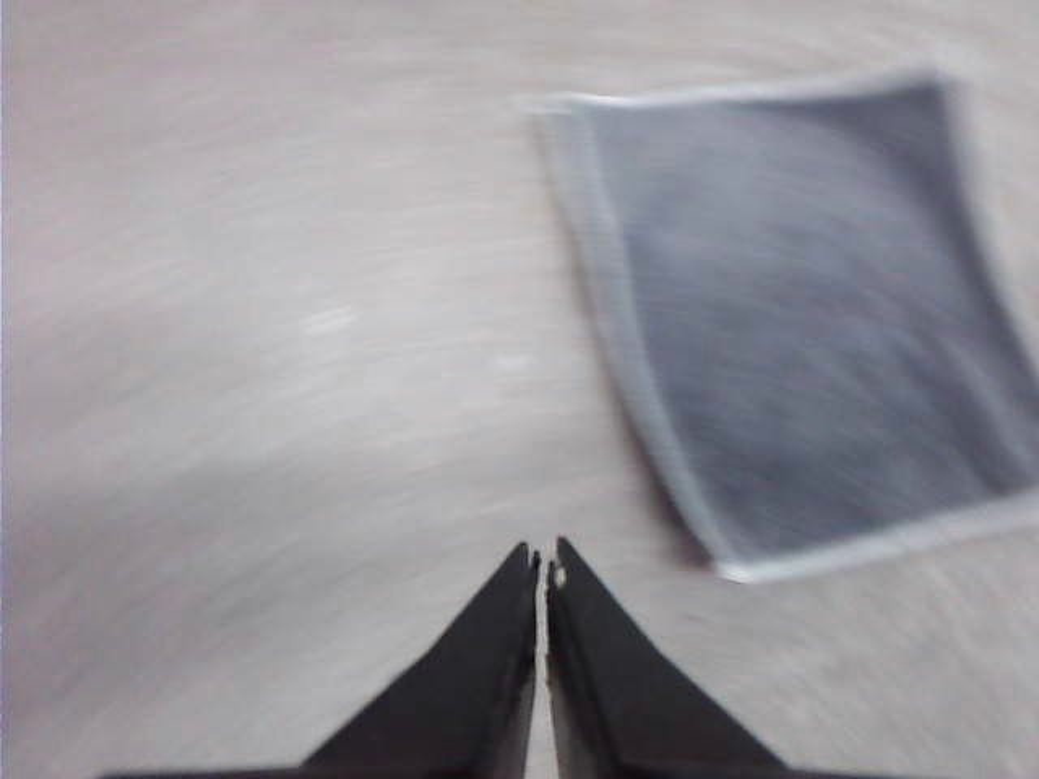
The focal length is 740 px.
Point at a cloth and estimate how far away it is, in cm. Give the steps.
Location: (810, 309)
Edge pixels: (738, 89), (876, 557)
Size in pixels = sqrt((876 - 738)^2 + (557 - 89)^2) = 488 px
Actual size: about 25.7 cm
Depth = focal length * actual size / size in pixels = 740 * 25.7 / 488 = 39.0 cm
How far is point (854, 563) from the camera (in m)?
0.318
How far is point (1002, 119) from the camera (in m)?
0.465
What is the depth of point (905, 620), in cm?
31.4
